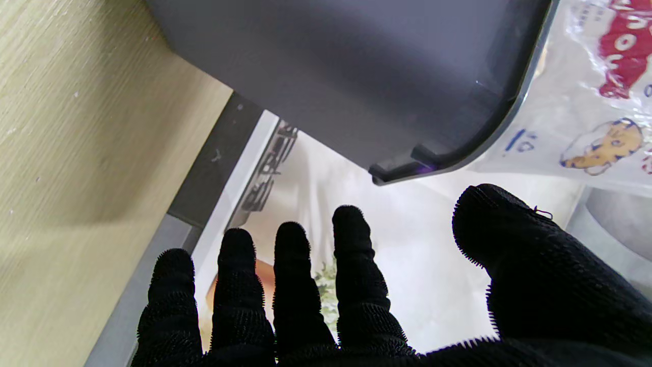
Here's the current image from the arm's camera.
estimated 3D distance, the spot at pixel (349,163) to the spot at pixel (429,237) = 20 centimeters.
estimated depth of the spot at pixel (155,168) = 37 centimeters.
the spot at pixel (463,164) distance from the spot at pixel (228,131) = 43 centimeters.
camera-to-spot at pixel (463,164) distance = 17 centimeters.
distance camera to the spot at pixel (114,297) = 45 centimeters.
the spot at pixel (429,237) vs the spot at pixel (290,31) depth delta = 34 centimeters.
the spot at pixel (228,131) camera distance = 51 centimeters.
